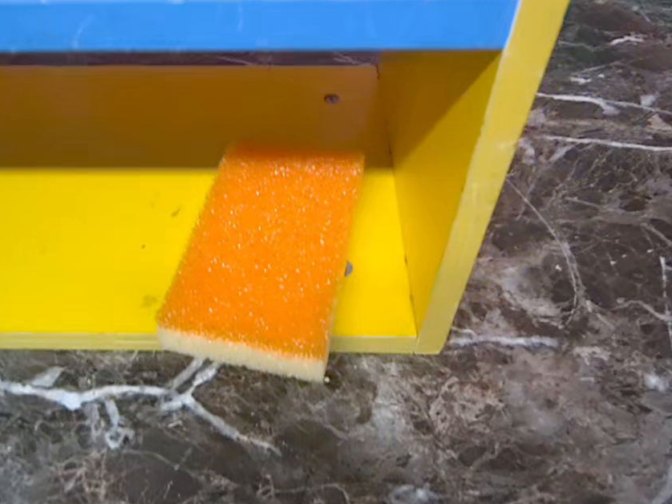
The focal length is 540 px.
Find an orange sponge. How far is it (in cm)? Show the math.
Position in the image: (270, 255)
Endpoints: (191, 237), (346, 270)
Size in pixels = √((346 − 191)² + (270 − 237)²) = 158 px
True size ≈ 6.9 cm
Distance = focal length × true size ÷ size in pixels = 540 × 6.9 ÷ 158 = 23.6 cm
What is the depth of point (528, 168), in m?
0.31
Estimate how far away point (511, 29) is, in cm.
13.2
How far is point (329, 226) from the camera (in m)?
0.24
